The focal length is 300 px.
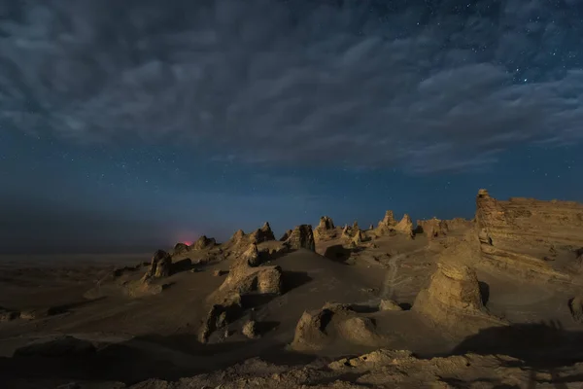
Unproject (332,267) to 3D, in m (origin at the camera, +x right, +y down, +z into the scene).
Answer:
(4.00, 7.10, 28.70)

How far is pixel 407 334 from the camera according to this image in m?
14.1

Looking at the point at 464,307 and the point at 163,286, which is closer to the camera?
the point at 464,307

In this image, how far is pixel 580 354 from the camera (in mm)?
11055

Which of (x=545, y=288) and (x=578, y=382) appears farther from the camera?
(x=545, y=288)

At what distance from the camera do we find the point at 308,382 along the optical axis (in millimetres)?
7035

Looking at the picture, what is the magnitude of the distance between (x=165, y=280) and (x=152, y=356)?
13303mm

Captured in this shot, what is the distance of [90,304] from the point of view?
24.8 meters

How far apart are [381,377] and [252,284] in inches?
648

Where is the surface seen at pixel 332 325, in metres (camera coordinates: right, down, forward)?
(2.12, 6.70, 15.21)

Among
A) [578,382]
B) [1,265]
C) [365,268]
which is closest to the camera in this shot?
[578,382]

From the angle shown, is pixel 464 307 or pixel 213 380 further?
pixel 464 307

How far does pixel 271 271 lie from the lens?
22766 mm

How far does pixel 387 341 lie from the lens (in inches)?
540

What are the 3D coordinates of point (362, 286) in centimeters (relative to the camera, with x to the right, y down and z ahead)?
(637, 819, 2647)

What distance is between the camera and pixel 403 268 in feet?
108

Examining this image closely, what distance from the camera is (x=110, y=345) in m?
15.9

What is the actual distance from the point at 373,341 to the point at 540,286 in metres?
11.8

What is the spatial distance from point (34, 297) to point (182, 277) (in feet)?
46.3

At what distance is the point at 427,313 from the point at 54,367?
17349mm

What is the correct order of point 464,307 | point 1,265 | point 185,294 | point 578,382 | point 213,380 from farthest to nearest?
point 1,265 → point 185,294 → point 464,307 → point 213,380 → point 578,382

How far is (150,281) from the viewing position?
27.5 metres

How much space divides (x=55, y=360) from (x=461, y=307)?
19.0 m
